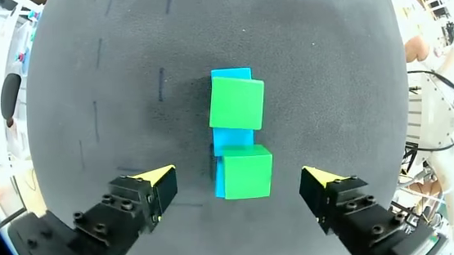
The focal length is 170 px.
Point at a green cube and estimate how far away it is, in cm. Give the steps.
Location: (235, 106)
Edge pixels: (211, 101), (263, 104)
Span in the image = √((263 − 211)² + (104 − 101)²) = 52 px
Actual span ≈ 3.0 cm
Depth = focal length × actual span / span in the image = 170 × 3.0 / 52 = 9.8 cm
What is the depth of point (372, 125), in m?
0.181
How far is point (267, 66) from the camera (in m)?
0.162
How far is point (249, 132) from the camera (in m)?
0.131
